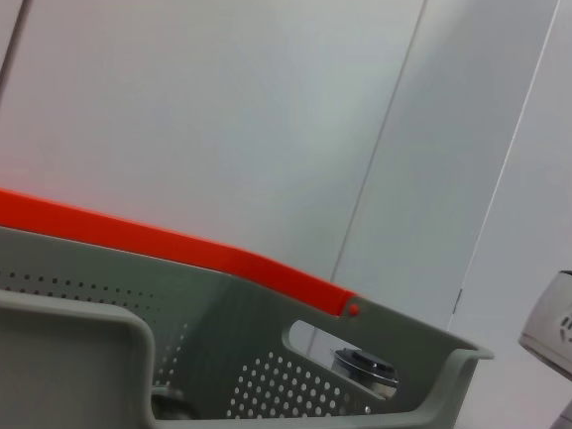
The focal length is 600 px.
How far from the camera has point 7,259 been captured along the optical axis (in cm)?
40.0

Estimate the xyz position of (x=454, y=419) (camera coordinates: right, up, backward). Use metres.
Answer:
(0.100, -0.123, -0.363)

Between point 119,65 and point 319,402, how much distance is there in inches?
11.63

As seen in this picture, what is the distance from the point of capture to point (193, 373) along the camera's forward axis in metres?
0.51

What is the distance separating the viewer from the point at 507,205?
3.204ft

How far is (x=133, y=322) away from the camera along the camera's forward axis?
17.4 centimetres

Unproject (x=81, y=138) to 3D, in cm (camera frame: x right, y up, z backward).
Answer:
(-14.6, 5.5, -43.2)

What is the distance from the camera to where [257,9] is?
0.52m

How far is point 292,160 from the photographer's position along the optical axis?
0.60 m

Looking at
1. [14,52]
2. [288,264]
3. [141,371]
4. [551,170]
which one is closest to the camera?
[141,371]

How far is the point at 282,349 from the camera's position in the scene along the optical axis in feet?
1.64

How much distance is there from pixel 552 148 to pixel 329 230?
1.556 ft

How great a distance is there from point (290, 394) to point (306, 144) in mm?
249

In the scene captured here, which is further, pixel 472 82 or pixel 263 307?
pixel 472 82

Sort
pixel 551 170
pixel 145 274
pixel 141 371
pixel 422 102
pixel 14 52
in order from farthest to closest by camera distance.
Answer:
1. pixel 551 170
2. pixel 422 102
3. pixel 145 274
4. pixel 14 52
5. pixel 141 371

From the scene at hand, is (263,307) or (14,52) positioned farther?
(263,307)

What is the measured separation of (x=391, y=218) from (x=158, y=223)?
0.36m

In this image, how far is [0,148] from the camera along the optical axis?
1.296ft

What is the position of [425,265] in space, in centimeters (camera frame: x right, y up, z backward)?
(20.0, -7.3, -87.0)

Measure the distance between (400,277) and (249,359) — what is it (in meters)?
0.36

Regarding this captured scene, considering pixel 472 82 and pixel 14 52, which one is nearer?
pixel 14 52

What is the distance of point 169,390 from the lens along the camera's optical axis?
1.547 ft

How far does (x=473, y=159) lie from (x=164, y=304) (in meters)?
0.57
